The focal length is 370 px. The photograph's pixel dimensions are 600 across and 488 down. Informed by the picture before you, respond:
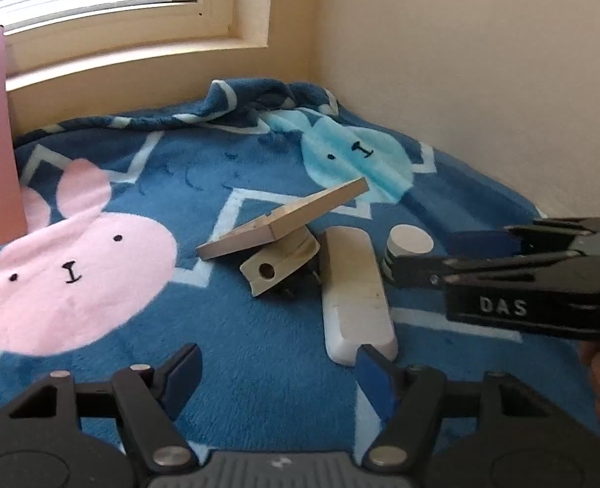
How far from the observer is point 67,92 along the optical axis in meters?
0.306

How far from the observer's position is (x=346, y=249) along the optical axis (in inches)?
9.78

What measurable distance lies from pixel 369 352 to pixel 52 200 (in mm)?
297

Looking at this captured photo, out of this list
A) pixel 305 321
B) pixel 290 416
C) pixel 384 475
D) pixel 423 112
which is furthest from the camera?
pixel 423 112

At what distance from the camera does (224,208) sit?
0.291 meters

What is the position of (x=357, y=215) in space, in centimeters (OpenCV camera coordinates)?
(4.8, -2.4, 30.7)

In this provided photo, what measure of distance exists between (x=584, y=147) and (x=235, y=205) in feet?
1.055

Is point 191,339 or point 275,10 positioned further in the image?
point 275,10

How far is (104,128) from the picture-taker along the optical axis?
0.325 m

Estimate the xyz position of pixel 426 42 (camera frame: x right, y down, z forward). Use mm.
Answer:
(141, -222, 345)

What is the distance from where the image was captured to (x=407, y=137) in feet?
1.311

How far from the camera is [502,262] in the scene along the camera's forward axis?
0.153 meters

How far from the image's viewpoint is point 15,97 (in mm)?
268

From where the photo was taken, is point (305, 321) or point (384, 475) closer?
point (384, 475)

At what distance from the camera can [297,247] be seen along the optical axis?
212 mm

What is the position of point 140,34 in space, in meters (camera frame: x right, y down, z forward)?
(-0.202, -0.275, 0.390)

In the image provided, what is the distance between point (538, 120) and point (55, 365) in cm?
42.2

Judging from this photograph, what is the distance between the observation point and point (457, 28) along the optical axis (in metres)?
0.311

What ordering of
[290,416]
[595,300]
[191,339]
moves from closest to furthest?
[595,300]
[290,416]
[191,339]

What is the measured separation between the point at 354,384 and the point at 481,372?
0.081 m

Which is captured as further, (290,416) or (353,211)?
(353,211)

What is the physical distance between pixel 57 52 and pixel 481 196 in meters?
0.505

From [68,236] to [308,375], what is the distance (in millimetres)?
204
